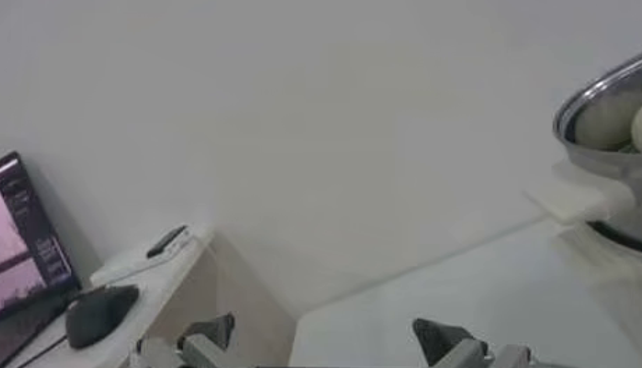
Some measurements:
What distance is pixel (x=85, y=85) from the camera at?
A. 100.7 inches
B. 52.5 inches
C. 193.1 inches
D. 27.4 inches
D
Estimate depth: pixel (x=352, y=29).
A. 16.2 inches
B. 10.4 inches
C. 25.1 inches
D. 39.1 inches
C
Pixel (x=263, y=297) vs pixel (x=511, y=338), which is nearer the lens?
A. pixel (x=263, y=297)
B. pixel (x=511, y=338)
B
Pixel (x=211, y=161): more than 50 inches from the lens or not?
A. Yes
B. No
B
